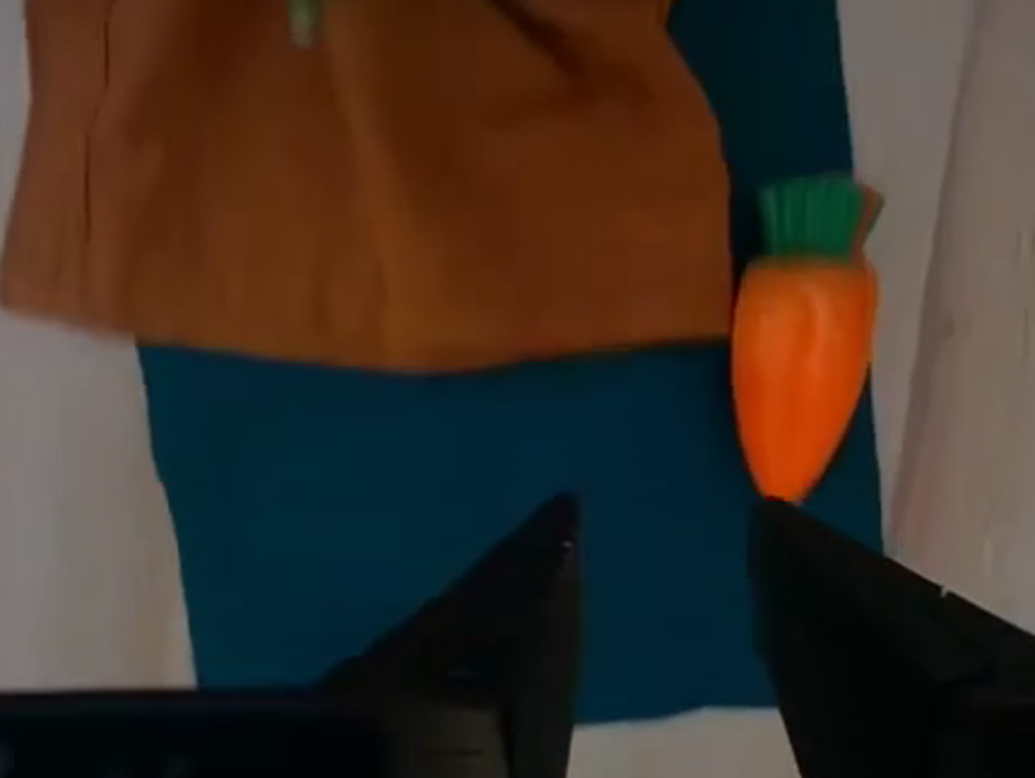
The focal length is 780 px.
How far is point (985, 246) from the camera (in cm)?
24.6
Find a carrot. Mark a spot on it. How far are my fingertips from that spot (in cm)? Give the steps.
Where the fingertips would meet: at (669, 539), depth ~ 11.0 cm
Carrot: at (802, 360), depth ~ 21.5 cm
Forward = object depth - fingertip depth = 21.5 - 11.0 = 10.5 cm
Right of the fingertips ~ 4.7 cm
Down from the fingertips ~ -3.1 cm
Straight-line distance = sqrt(forward**2 + right**2 + down**2) = sqrt(10.5**2 + 4.7**2 + (-3.1)**2) = 11.9 cm
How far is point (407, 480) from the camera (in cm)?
25.0
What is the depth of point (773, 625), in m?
0.094
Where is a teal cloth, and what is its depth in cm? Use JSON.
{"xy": [427, 528], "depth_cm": 25.2}
